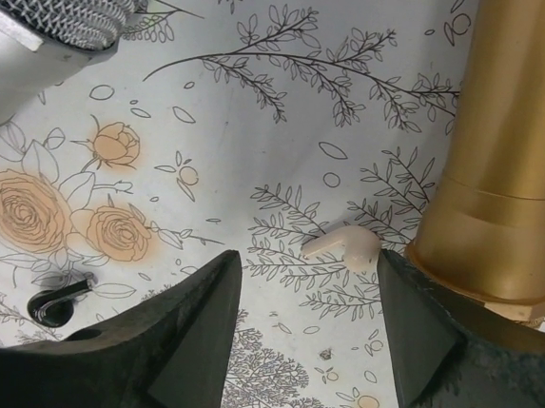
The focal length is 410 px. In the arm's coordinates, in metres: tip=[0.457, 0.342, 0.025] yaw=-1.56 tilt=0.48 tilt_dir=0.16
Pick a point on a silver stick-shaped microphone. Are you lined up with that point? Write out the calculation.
Silver stick-shaped microphone: pixel (6, 32)
Spot straight below the gripper: (312, 236)
Offset right in the image ~ -0.070 m
Offset up in the image ~ 0.076 m
Image right, in the arm's axes = (cos(yaw), sin(yaw)) = (cos(-1.56), sin(-1.56)) = (0.011, -1.000)
Image up, in the arm's axes = (-sin(yaw), cos(yaw)) = (1.000, 0.011)
Move = offset right * image right + offset up * image up = -0.070 * (0.011, -1.000) + 0.076 * (1.000, 0.011) = (0.075, 0.071) m
New position = tip + move = (0.457, 0.342) + (0.075, 0.071) = (0.532, 0.413) m
Distance to move = sqrt(0.075**2 + 0.071**2) = 0.103 m
Lined up (within 0.02 m)? 0.103 >= 0.02, so no
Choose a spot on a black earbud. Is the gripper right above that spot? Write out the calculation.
Black earbud: pixel (50, 305)
Spot straight below the gripper: (312, 236)
Offset right in the image ~ -0.117 m
Offset up in the image ~ -0.036 m
Image right, in the arm's axes = (cos(yaw), sin(yaw)) = (cos(-1.56), sin(-1.56)) = (0.011, -1.000)
Image up, in the arm's axes = (-sin(yaw), cos(yaw)) = (1.000, 0.011)
Move = offset right * image right + offset up * image up = -0.117 * (0.011, -1.000) + (-0.036) * (1.000, 0.011) = (-0.037, 0.117) m
New position = tip + move = (0.457, 0.342) + (-0.037, 0.117) = (0.420, 0.459) m
Distance to move = sqrt((-0.037)**2 + 0.117**2) = 0.123 m
Lined up (within 0.02 m)? 0.123 >= 0.02, so no
